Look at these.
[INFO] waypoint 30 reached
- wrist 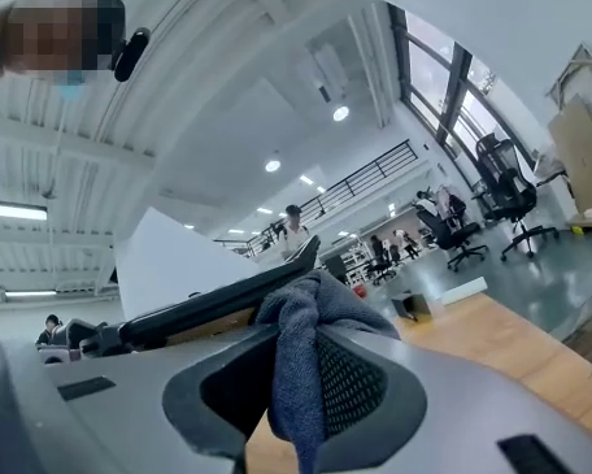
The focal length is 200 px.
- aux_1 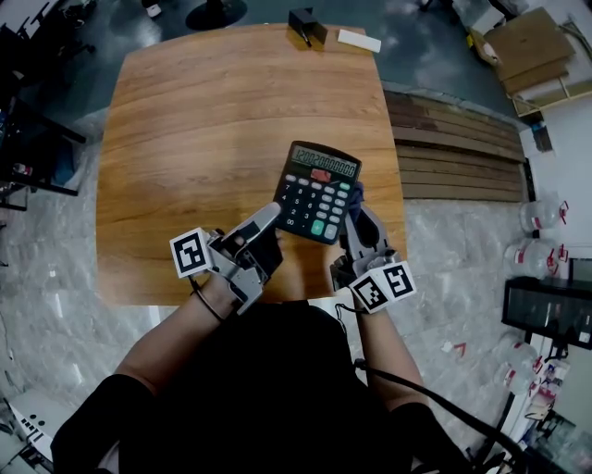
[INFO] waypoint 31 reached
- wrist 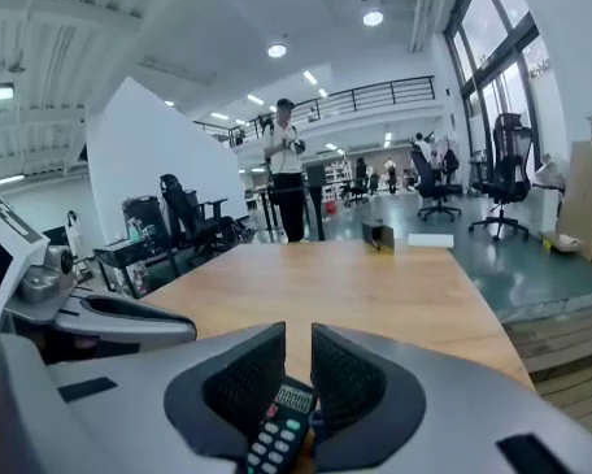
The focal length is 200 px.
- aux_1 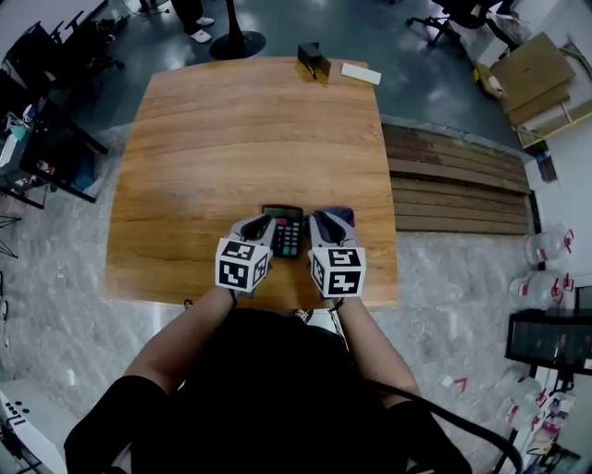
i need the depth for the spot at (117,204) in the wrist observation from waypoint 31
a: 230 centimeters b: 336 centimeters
a

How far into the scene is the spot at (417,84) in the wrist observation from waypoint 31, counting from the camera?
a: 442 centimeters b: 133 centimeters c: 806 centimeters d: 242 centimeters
a

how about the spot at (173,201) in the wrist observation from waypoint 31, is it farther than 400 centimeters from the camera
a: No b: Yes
a

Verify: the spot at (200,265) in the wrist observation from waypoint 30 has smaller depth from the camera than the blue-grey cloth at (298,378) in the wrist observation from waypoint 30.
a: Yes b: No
b

